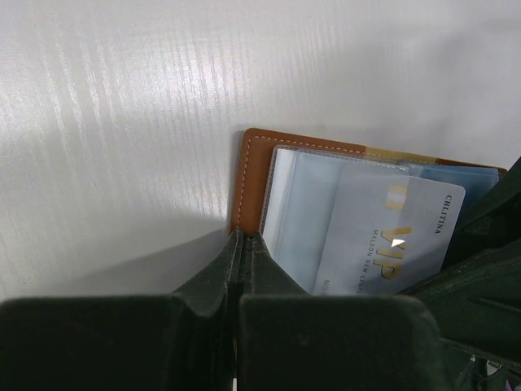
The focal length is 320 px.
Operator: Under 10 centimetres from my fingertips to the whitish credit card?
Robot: Yes.
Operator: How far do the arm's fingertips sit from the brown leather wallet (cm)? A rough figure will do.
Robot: 5
